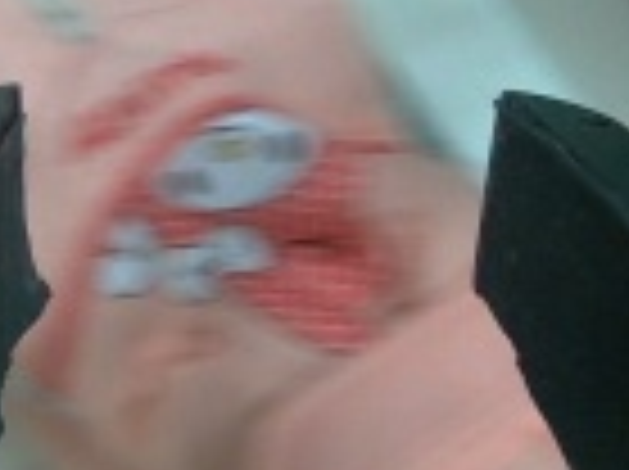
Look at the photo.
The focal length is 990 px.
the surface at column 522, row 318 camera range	0.102 m.
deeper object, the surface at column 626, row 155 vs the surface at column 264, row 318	The surface at column 264, row 318.
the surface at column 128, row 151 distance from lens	0.159 m.
